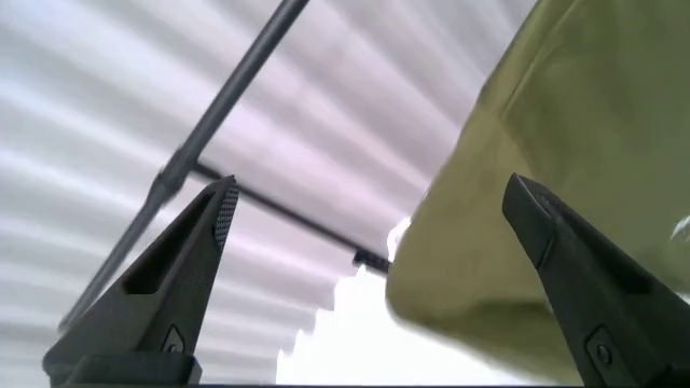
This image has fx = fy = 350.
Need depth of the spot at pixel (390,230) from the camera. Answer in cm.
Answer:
I'd say 161.2 centimeters.
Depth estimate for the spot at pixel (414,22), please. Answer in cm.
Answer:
Maybe 111.8 centimeters.
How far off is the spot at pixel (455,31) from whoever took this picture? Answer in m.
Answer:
The camera is 1.181 meters from the spot at pixel (455,31).
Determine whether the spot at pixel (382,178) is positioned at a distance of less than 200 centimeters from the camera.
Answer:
yes
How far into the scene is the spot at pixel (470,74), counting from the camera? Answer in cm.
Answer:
That's 129.1 centimeters.
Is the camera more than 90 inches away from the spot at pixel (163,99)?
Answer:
no
